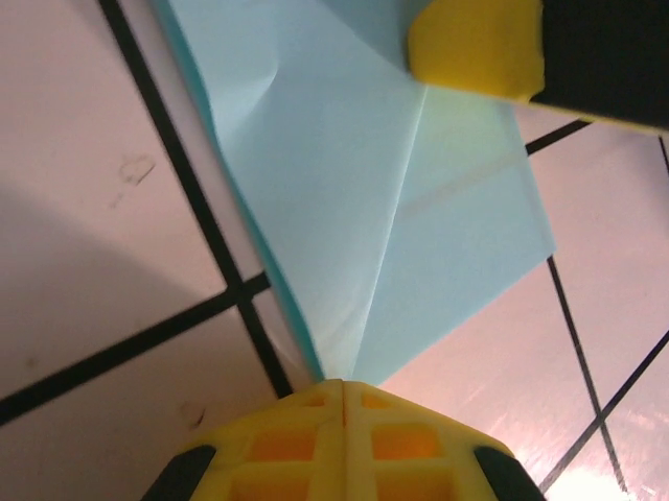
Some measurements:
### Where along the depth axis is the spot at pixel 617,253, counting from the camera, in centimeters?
16.0 cm.

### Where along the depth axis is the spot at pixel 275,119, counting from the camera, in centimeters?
9.2 cm.

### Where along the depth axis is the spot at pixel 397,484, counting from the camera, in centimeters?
5.9 cm.

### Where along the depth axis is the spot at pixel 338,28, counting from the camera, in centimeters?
10.2 cm.

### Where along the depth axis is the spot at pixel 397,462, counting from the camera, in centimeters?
6.0 cm.

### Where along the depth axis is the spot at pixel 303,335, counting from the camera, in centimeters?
9.3 cm.

